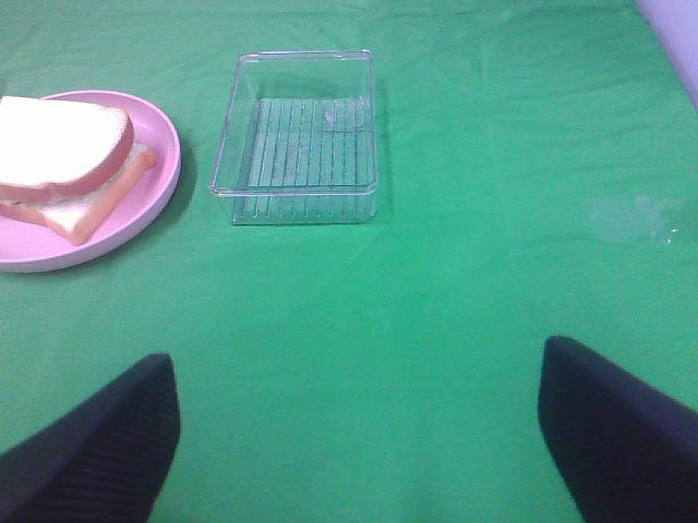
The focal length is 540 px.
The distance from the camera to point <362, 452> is 341 mm.
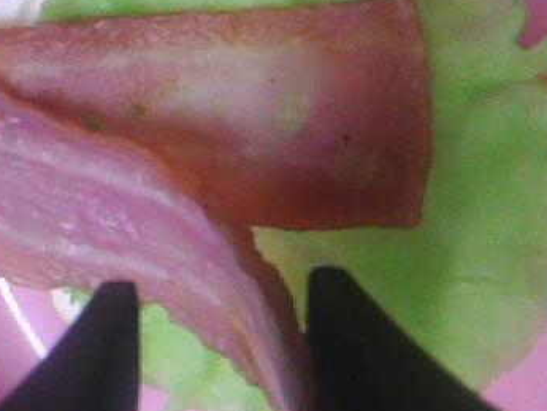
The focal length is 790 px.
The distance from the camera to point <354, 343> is 97 mm.
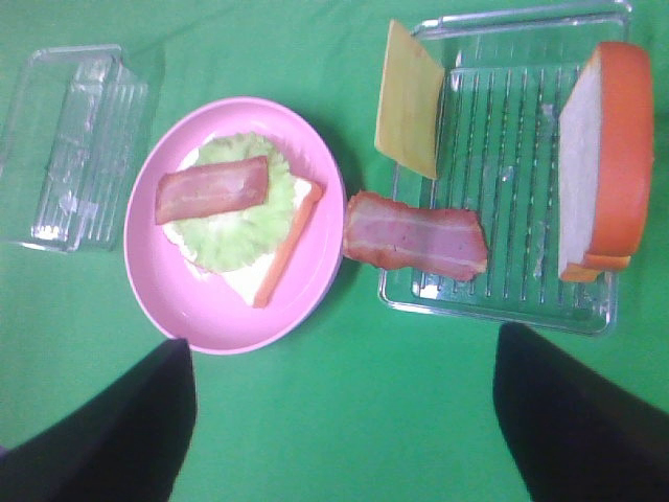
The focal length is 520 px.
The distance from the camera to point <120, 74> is 529 mm.
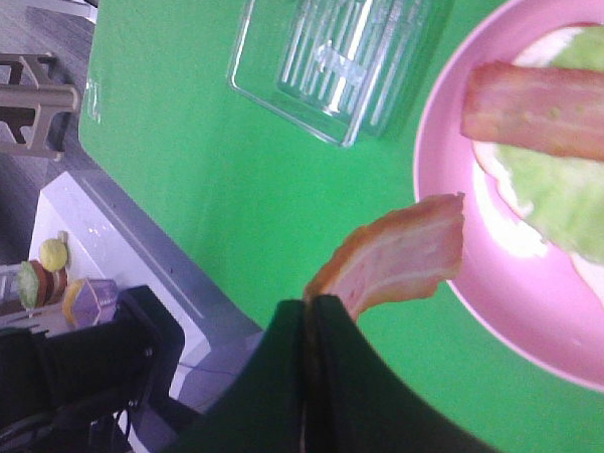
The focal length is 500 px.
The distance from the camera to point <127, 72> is 589 mm.
